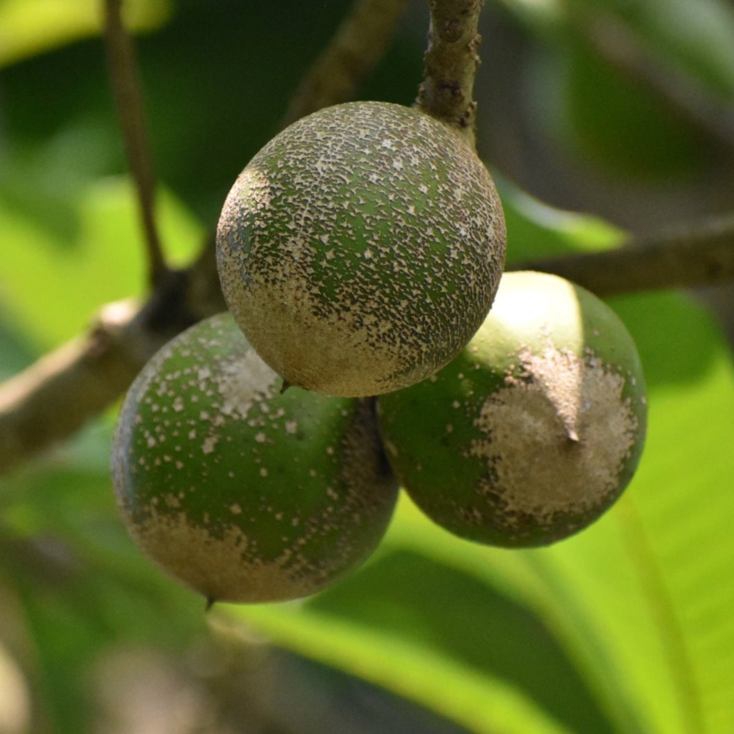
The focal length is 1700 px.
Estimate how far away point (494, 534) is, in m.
0.400
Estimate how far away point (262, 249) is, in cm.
34.0
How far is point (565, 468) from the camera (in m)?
0.389
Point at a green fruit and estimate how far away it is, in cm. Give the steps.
Pixel: (360, 247)
Opposite edges: (283, 377), (437, 122)
Size in pixels = sqrt((437 - 283)^2 + (377 - 122)^2) = 298 px
Physical size: about 6.0 cm
Depth = focal length * physical size / size in pixels = 1700 * 6.0 / 298 = 34.2 cm
